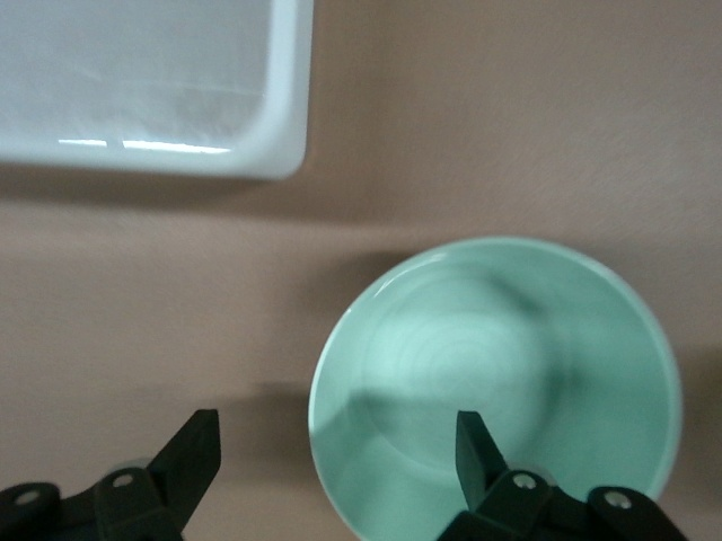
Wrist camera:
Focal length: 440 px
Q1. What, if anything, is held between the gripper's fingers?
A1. Nothing is held between the gripper's fingers.

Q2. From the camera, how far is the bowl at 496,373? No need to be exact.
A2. Estimated at 7 inches.

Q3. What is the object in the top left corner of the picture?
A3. A white, tray-like object with rounded corners

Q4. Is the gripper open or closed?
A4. The gripper is open.

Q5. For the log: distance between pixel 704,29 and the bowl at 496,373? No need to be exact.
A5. Roughly 6 inches in a straight line.

